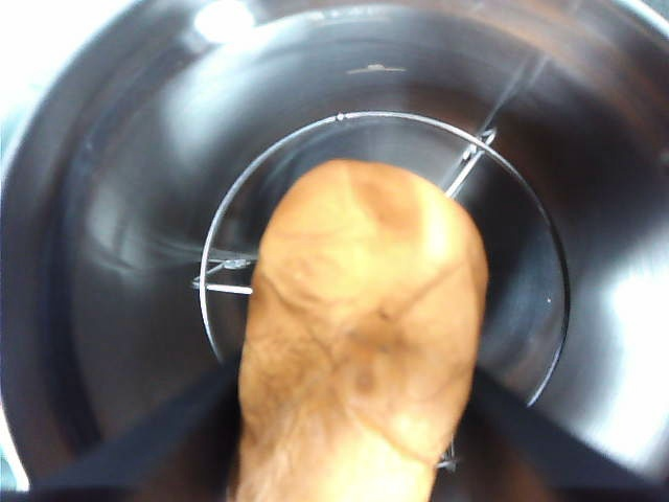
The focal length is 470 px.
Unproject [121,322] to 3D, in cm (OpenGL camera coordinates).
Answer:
(-6.4, -2.1, -13.6)

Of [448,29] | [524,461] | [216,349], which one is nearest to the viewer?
[524,461]

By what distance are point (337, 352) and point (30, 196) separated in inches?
3.23

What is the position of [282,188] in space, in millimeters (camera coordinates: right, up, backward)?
(-21, 22, -168)

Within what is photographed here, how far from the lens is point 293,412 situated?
88 millimetres

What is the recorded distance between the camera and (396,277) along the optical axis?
9.3cm

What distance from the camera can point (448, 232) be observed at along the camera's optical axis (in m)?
0.095

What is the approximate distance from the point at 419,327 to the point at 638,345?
0.096 m

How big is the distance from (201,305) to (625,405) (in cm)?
13.8

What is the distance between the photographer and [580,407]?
15.2cm

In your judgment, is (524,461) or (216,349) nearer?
(524,461)

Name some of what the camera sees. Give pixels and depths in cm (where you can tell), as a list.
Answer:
- wire rack [524, 263]
- orange-brown potato [367, 345]: 8.9 cm

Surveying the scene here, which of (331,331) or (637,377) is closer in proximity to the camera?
(331,331)

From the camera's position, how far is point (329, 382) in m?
0.088

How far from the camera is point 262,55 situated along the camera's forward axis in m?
0.136

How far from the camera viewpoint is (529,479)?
0.075 m

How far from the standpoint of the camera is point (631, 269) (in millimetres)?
147

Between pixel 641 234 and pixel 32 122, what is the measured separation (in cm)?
16.7
